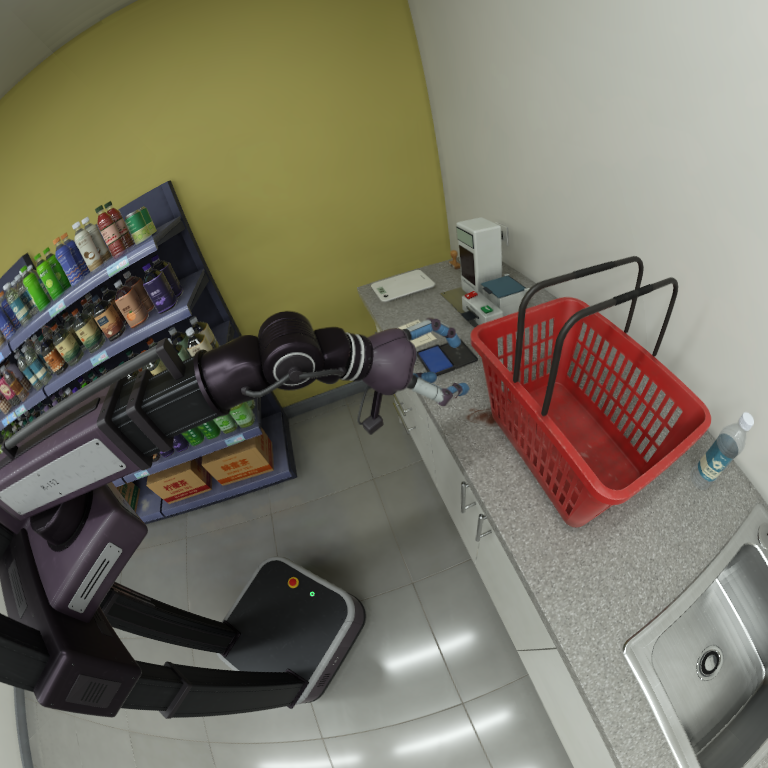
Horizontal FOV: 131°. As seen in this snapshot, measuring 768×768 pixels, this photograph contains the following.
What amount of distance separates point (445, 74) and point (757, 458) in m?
1.69

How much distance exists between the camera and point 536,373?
75.8 centimetres

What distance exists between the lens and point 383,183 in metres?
1.44

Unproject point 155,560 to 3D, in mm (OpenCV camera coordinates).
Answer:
(-1397, 1079, 1526)

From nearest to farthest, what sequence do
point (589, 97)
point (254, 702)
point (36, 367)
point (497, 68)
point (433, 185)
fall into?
point (589, 97), point (254, 702), point (497, 68), point (36, 367), point (433, 185)

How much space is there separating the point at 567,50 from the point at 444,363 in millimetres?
972

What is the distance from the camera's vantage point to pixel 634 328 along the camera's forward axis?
75.6cm

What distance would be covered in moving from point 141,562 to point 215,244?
1931 mm

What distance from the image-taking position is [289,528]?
1607mm

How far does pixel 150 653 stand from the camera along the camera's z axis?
3.577ft

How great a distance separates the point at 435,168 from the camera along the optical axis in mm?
1447

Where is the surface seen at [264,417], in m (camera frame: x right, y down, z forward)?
(-0.769, 0.215, 2.065)

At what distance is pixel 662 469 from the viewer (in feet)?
1.15

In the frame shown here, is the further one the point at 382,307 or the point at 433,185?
the point at 433,185

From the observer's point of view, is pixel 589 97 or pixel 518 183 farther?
pixel 518 183

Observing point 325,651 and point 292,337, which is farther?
point 325,651

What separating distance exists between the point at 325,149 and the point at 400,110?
407mm

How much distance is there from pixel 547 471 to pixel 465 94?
1363 mm

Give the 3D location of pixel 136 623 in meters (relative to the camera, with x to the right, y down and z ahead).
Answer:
(-0.718, 0.695, 0.609)

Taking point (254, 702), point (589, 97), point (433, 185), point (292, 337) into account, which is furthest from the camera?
point (433, 185)

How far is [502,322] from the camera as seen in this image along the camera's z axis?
648mm

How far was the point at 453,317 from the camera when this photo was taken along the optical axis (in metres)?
1.08

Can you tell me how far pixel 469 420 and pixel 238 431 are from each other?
1156mm
